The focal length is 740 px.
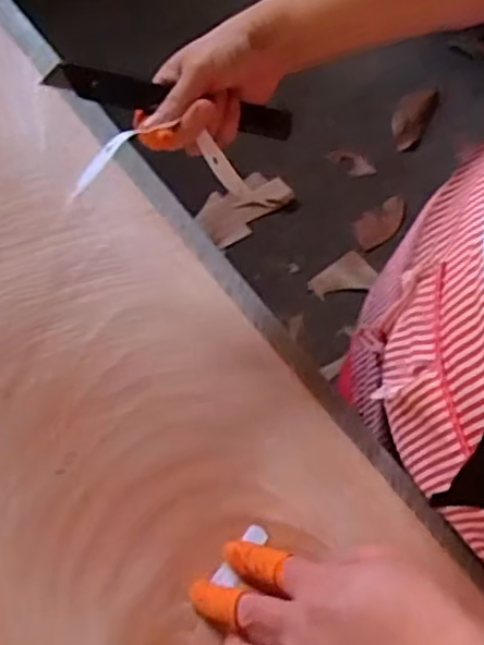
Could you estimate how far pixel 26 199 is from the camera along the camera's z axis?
61.5 cm

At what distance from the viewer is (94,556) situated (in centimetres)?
49.0

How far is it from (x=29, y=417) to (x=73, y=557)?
0.332 feet

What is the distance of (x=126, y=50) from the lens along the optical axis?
77.41 inches

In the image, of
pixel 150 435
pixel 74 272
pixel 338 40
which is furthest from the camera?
pixel 74 272

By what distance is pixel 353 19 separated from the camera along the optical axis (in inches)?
17.78

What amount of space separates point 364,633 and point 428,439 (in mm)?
164

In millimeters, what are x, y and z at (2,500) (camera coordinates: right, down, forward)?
(-156, 114, 504)

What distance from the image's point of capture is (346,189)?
4.921 ft

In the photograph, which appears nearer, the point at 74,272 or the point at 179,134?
the point at 179,134

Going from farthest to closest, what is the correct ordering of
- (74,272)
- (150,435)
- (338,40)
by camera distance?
1. (74,272)
2. (150,435)
3. (338,40)

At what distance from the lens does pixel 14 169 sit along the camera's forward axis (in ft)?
2.075

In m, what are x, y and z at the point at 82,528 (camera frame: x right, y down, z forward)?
(-0.102, 0.130, 0.498)

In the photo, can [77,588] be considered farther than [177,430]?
No

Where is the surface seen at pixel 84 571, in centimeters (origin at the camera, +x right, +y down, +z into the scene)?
(-9.8, 15.2, 48.5)

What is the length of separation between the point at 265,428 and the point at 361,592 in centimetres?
14.5

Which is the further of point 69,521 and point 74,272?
point 74,272

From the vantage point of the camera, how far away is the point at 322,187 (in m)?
1.481

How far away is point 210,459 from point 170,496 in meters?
0.036

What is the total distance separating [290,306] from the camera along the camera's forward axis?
1391mm

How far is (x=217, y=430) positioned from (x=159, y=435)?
4.0 cm

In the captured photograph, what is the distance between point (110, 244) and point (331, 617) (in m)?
0.322

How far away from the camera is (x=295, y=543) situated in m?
0.502
